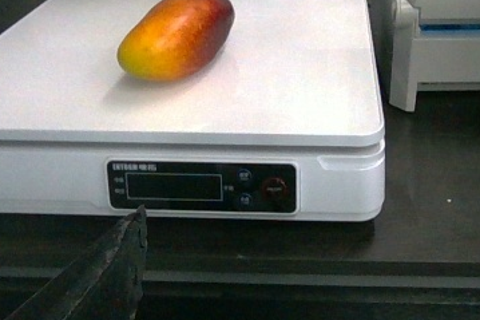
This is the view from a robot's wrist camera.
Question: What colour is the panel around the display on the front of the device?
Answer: Black

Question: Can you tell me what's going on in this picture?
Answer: A red and yellow mango rests on top of a white digital scale, with a dark gripper tip at the lower left and part of another white object at the upper right.

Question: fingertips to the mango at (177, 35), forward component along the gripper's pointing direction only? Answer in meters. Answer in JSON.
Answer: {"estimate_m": 0.297}

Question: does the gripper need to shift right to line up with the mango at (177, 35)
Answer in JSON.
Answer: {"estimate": false}

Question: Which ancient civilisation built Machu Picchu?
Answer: The Inca

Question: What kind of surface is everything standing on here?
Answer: A dark tabletop

